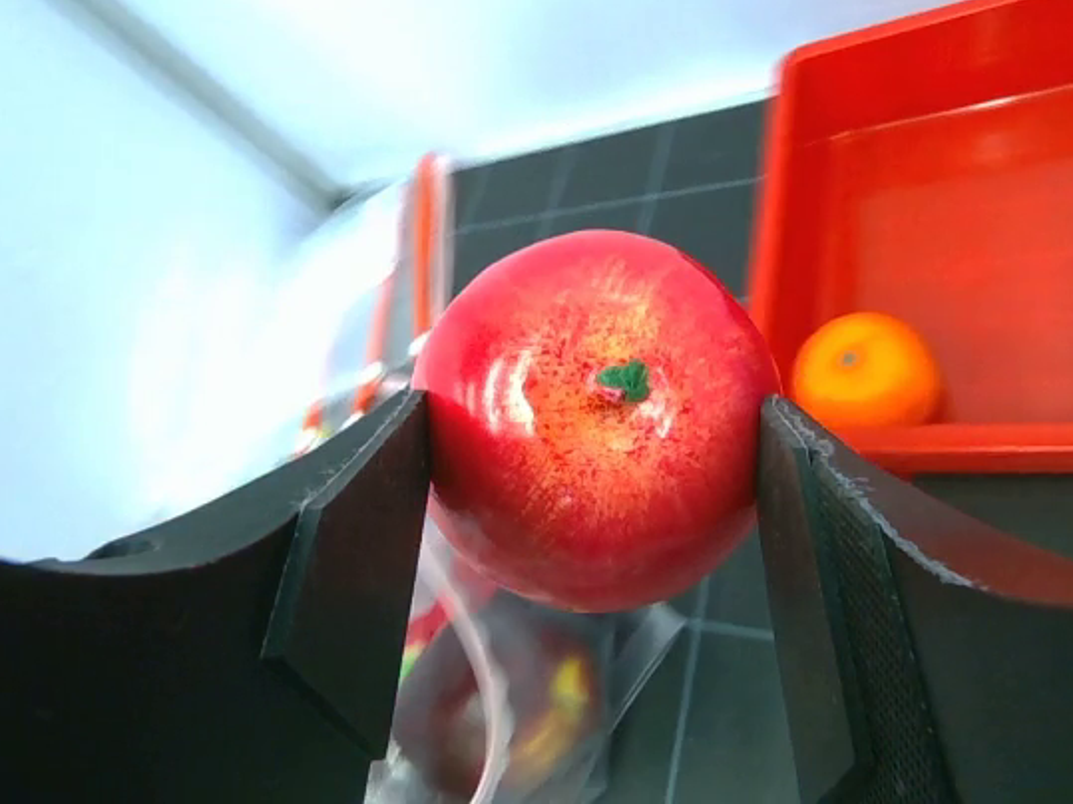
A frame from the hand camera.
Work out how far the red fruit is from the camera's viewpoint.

0.134 m

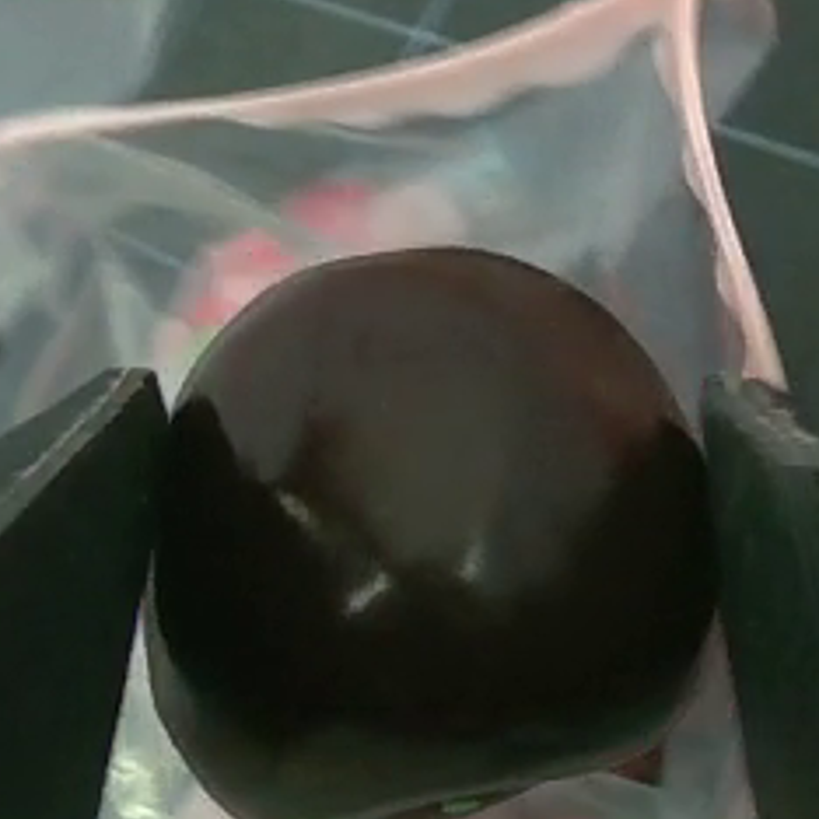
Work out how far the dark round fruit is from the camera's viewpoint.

0.126 m

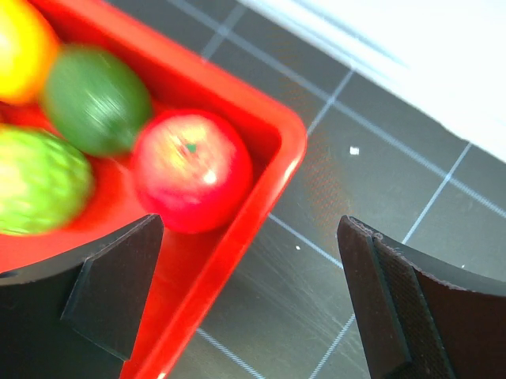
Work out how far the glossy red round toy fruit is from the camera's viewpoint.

0.175 m

